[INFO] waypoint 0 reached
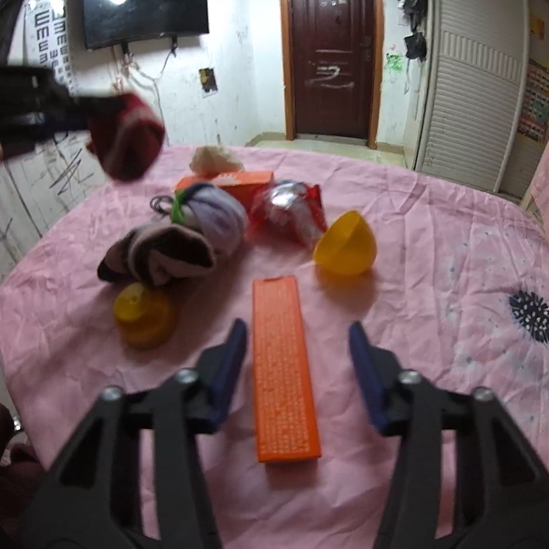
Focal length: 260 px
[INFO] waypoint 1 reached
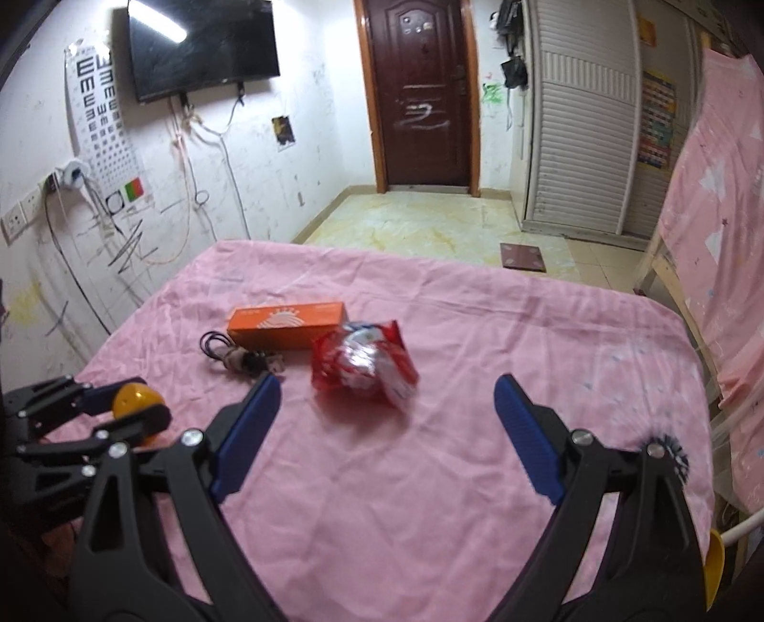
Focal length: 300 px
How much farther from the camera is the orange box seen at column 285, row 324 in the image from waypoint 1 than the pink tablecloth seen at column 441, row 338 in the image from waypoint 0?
68mm

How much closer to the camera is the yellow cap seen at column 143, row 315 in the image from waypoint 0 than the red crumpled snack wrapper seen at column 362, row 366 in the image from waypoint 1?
37mm

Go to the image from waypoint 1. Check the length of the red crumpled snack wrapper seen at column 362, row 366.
67mm

